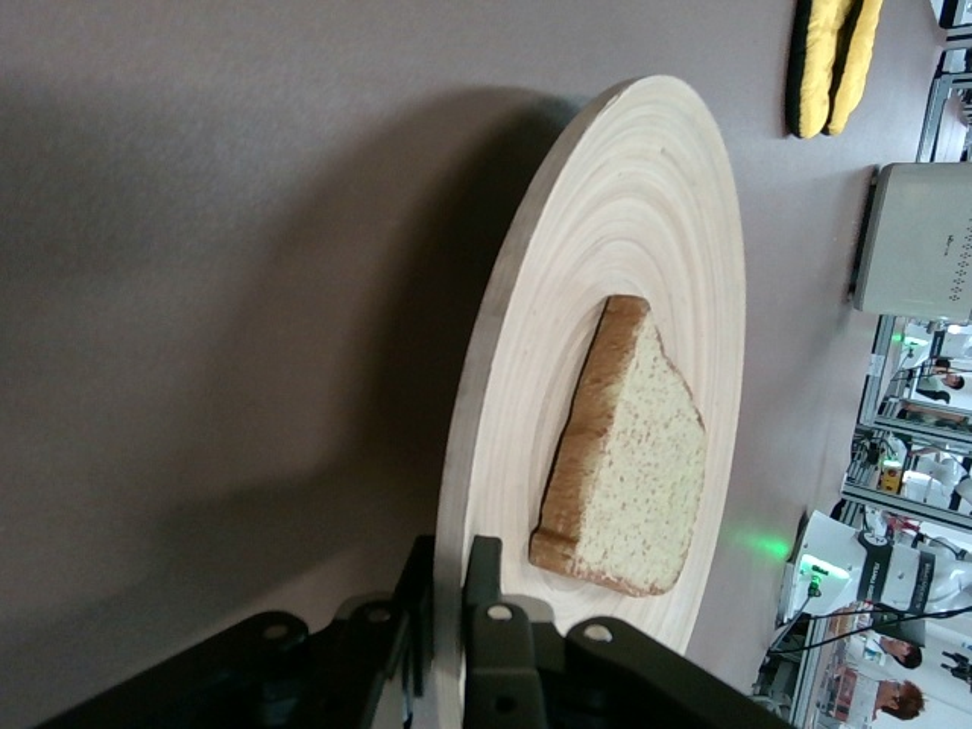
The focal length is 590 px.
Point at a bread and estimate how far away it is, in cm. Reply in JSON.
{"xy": [626, 485], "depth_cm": 24.6}
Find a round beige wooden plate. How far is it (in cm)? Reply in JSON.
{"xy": [629, 211], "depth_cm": 22.9}
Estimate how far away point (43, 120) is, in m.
0.108
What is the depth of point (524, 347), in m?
0.194
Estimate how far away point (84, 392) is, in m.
0.122
